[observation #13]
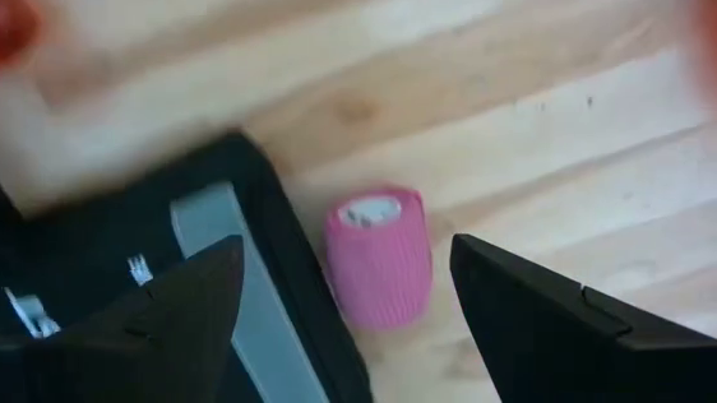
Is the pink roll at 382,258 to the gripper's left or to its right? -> right
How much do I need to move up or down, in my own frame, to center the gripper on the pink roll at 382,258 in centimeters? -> 3.9 centimeters down
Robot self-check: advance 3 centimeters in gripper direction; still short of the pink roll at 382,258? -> yes
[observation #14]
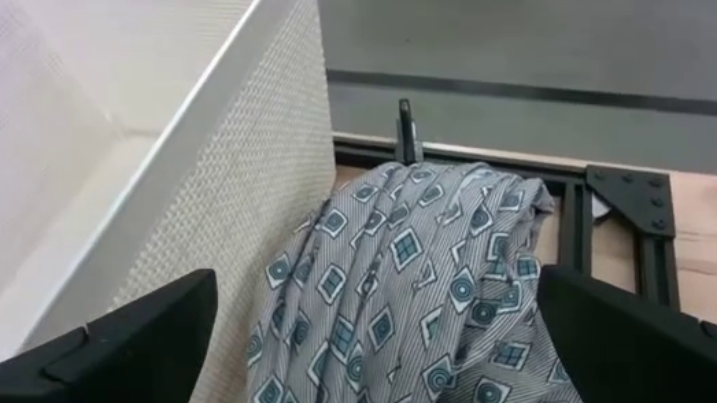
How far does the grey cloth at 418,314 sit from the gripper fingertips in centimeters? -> around 12.0 centimeters
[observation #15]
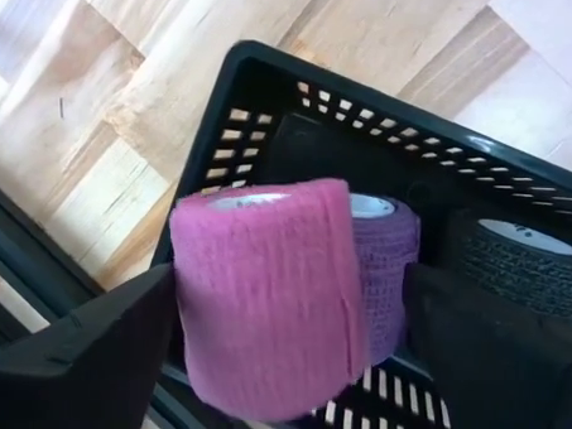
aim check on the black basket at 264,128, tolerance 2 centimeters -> no
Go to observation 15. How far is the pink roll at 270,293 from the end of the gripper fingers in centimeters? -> around 1.8 centimeters
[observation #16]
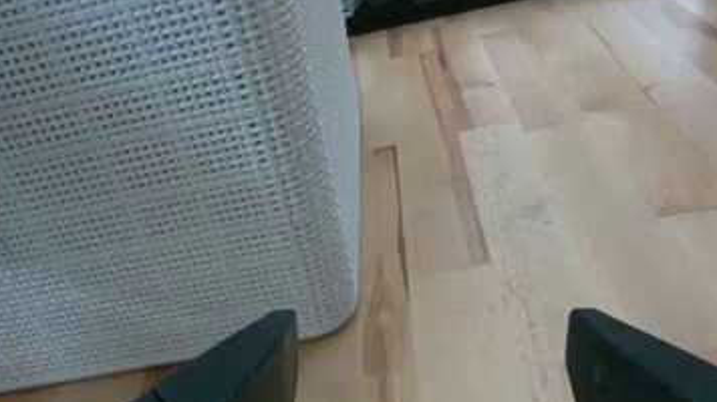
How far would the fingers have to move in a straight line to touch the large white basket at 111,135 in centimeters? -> around 19.5 centimeters
